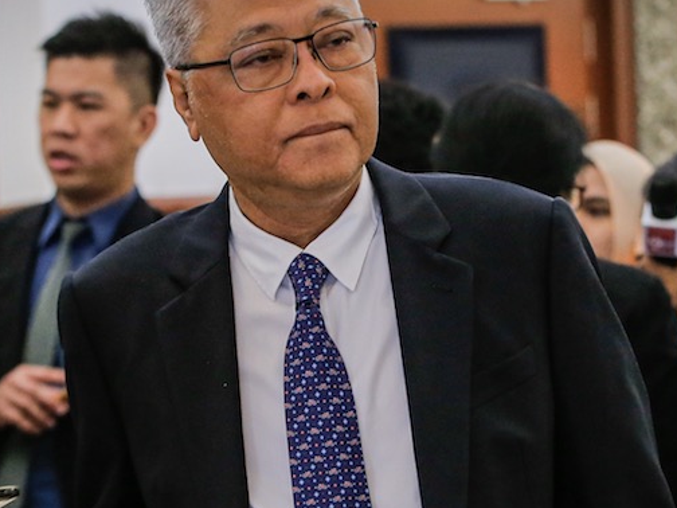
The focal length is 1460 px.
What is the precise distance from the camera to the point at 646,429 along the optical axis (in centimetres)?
167

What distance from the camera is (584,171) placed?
3121mm

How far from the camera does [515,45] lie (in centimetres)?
621

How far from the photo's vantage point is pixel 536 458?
164 centimetres

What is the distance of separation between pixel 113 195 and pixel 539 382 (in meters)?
1.65

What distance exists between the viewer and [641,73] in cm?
624

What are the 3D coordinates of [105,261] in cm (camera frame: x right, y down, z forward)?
(-30, 1, 184)

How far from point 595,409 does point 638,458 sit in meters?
0.07

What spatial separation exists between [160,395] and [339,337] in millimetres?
223

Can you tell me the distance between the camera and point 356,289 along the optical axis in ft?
5.75

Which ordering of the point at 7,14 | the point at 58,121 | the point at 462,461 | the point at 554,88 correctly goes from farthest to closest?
the point at 554,88
the point at 7,14
the point at 58,121
the point at 462,461

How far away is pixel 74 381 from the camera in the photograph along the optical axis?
70.9 inches

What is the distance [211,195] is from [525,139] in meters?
2.60

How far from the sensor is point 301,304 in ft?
5.67

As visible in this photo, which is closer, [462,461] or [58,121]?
[462,461]

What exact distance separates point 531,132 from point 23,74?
3.24 metres

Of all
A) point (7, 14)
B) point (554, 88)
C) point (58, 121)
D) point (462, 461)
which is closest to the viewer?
point (462, 461)

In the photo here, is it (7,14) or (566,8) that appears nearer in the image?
(7,14)

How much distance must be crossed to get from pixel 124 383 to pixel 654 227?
1.50 m

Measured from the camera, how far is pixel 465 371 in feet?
5.38

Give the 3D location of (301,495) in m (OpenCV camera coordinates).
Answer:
(-0.04, 0.27, 1.64)

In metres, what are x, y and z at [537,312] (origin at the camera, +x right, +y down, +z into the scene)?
(0.23, 0.07, 1.69)
